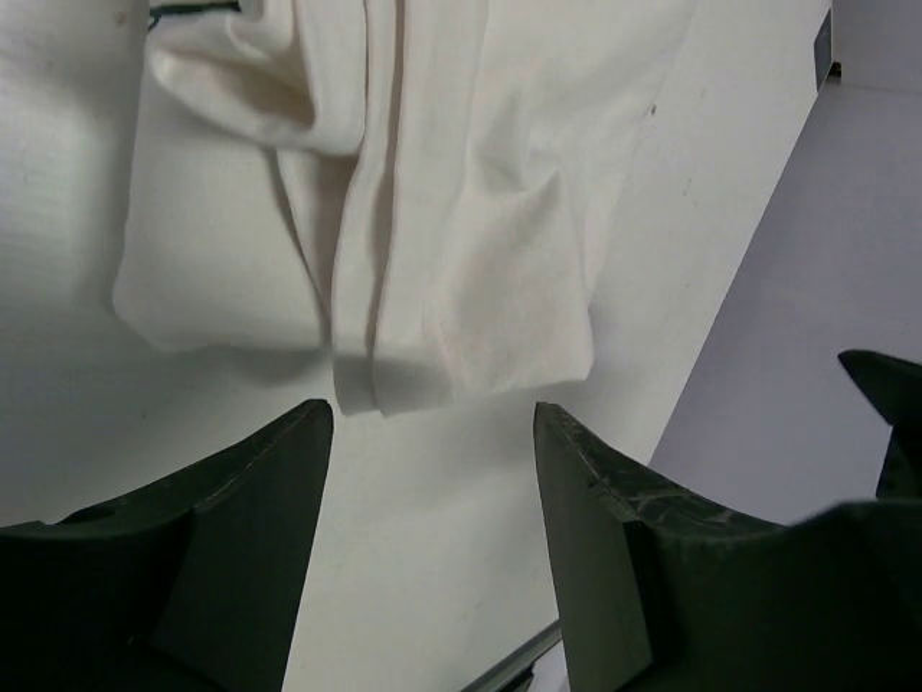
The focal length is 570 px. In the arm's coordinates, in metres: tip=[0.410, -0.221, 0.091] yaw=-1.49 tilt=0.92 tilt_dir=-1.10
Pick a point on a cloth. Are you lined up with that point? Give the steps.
Cloth: pixel (382, 180)
Going straight down, the gripper lands at: (350, 371)
Offset right in the image ≈ 0.004 m
Offset up in the image ≈ 0.058 m
Image right, in the arm's axes = (cos(yaw), sin(yaw)) = (cos(-1.49), sin(-1.49)) = (0.081, -0.997)
Image up, in the arm's axes = (-sin(yaw), cos(yaw)) = (0.997, 0.081)
Move = offset right × image right + offset up × image up = 0.004 × (0.081, -0.997) + 0.058 × (0.997, 0.081) = (0.058, 0.001) m
Goal = tip + move = (0.410, -0.221) + (0.058, 0.001) = (0.468, -0.220) m
Length of the move = √(0.058² + 0.001²) = 0.058 m
Lined up (within 0.02 m)? 0.058 ≥ 0.02, so no
